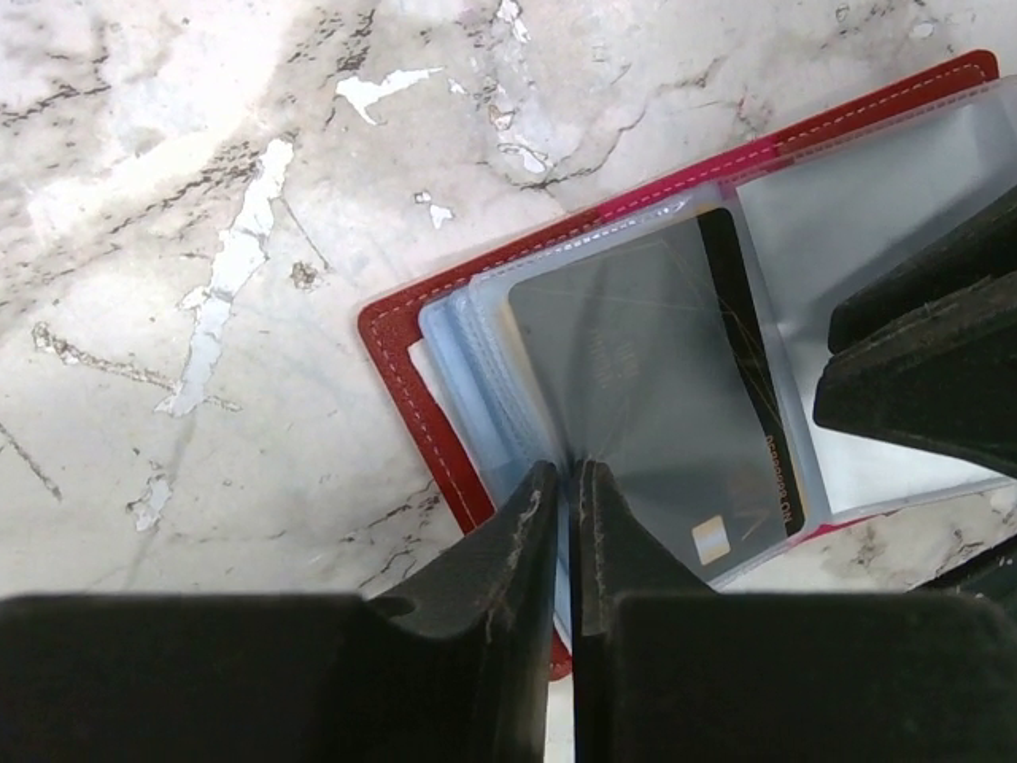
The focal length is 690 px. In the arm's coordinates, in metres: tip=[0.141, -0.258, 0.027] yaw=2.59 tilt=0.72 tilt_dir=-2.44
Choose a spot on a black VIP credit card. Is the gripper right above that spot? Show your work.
Black VIP credit card: at (638, 318)
Going straight down, the gripper lands at: (553, 453)
Gap right in the picture: about 0.016 m
Gap up in the picture: about 0.033 m
Picture right, in the arm's axes = (cos(yaw), sin(yaw)) = (cos(2.59), sin(2.59)) = (-0.852, 0.524)
Picture up, in the arm's axes = (-sin(yaw), cos(yaw)) = (-0.524, -0.852)
Move = gap right * picture right + gap up * picture up = 0.016 * (-0.852, 0.524) + 0.033 * (-0.524, -0.852) = (-0.031, -0.020) m
New position = tip + move = (0.141, -0.258) + (-0.031, -0.020) = (0.110, -0.278) m
Length of the move = sqrt((-0.031)^2 + (-0.020)^2) = 0.037 m
Lined up (within 0.02 m)? 0.037 >= 0.02, so no
